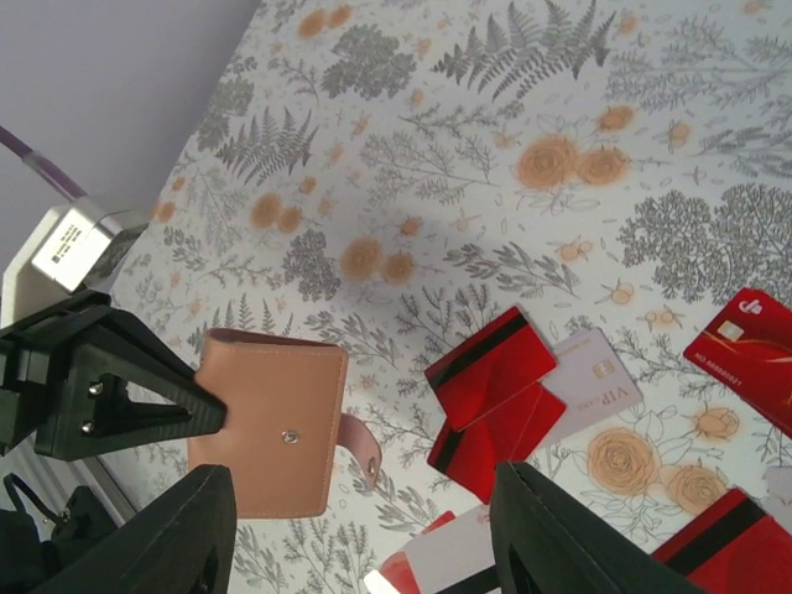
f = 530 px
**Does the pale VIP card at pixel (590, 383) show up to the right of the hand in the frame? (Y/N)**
Y

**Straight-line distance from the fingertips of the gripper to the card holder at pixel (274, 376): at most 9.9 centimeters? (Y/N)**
N

